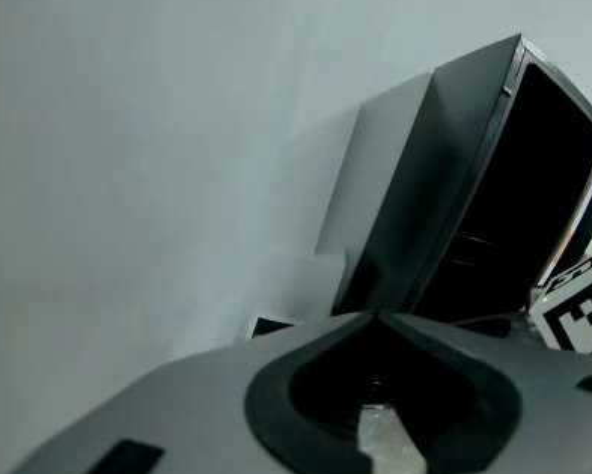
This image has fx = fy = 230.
nearer to lens (pixel 345,237 / pixel 205,268): Pixel 205,268.
shallower of pixel 274,310 and pixel 389,218: Pixel 389,218.
Distance (pixel 205,268, pixel 338,53): 54.7 centimeters.
straight-line distance pixel 213,104 to pixel 345,237: 62.5 centimeters.
nearest to cam (pixel 164,214|pixel 338,53): Pixel 164,214.
camera range to pixel 213,104: 20.3 centimeters.
